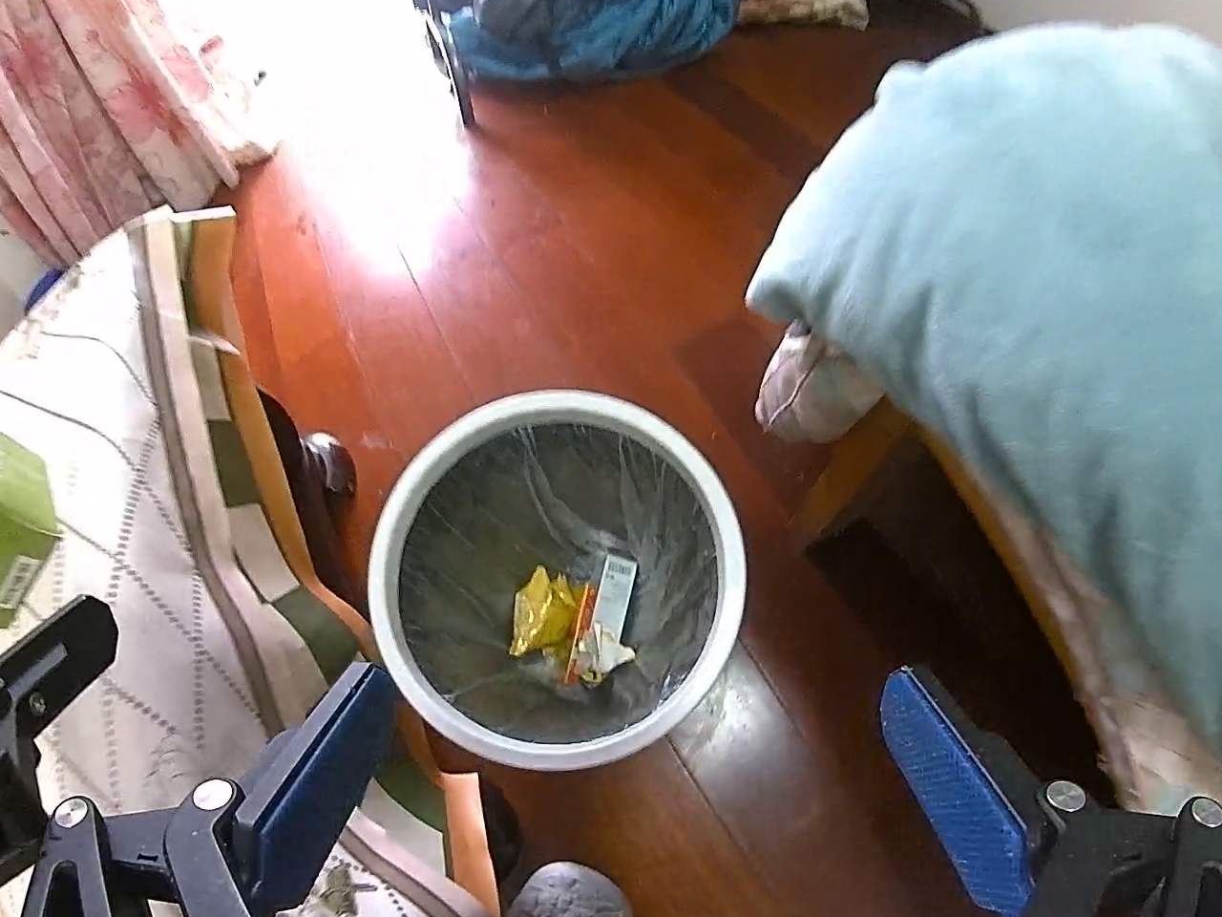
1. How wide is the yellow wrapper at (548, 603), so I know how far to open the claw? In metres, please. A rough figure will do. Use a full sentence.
The yellow wrapper at (548, 603) is roughly 0.06 m across.
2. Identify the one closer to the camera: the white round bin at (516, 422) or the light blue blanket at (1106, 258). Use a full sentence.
Weighing the white round bin at (516, 422) against the light blue blanket at (1106, 258) for camera distance, the nearer is the light blue blanket.
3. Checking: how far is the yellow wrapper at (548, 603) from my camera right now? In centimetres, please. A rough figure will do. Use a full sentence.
The camera is separated from the yellow wrapper at (548, 603) by 55 cm.
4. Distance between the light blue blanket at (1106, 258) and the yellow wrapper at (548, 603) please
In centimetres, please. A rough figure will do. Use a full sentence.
The Euclidean distance from the light blue blanket at (1106, 258) to the yellow wrapper at (548, 603) measures 51 cm.
